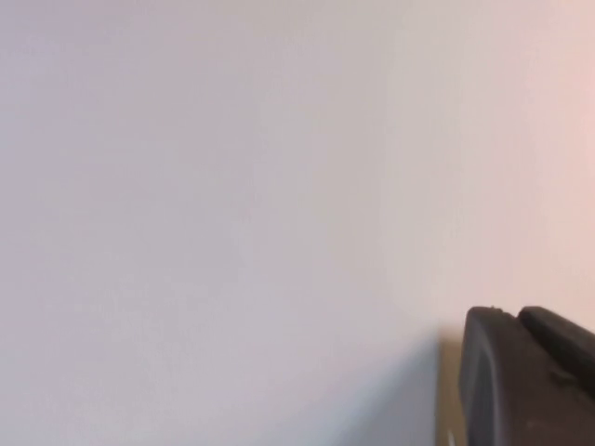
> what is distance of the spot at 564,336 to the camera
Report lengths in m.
0.098 metres
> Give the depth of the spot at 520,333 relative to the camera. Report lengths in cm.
10.0 centimetres
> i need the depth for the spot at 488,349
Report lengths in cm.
9.7 centimetres
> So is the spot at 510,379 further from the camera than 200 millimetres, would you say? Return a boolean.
false
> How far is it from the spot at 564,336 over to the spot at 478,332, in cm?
1.4 centimetres
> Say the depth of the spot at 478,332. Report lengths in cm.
10.5 centimetres
